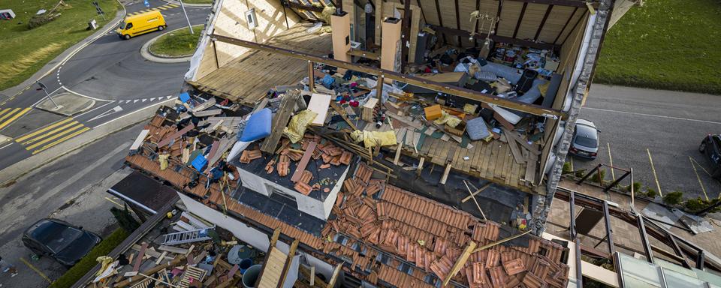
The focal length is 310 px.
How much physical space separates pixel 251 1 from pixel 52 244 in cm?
1999

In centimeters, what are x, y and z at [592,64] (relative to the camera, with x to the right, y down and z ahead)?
(766, -264, 1022)

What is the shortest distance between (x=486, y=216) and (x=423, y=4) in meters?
12.6

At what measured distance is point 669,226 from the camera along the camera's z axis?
18875mm

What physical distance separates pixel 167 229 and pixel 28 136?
26025 mm

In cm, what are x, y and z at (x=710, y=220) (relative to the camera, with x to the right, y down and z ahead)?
(2163, 476, 1917)

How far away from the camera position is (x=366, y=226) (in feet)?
37.5

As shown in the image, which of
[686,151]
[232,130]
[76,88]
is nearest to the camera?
[232,130]

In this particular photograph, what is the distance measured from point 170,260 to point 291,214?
7381 millimetres

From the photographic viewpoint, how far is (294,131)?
12531 millimetres

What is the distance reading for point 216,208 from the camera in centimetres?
1306

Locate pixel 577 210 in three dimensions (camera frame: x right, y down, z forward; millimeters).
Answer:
(14049, 4310, 20094)

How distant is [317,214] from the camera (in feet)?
38.7

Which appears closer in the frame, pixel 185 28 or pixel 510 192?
pixel 510 192

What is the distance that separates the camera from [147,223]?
15.9 m

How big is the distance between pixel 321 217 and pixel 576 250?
29.8 ft

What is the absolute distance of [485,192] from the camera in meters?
11.8

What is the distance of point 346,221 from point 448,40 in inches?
613

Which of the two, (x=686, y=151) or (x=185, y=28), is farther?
(x=185, y=28)

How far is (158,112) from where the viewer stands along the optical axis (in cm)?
1609

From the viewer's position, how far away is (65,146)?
2841 centimetres

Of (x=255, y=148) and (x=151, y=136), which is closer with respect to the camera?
(x=255, y=148)

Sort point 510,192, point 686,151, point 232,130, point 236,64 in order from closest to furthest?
1. point 510,192
2. point 232,130
3. point 236,64
4. point 686,151
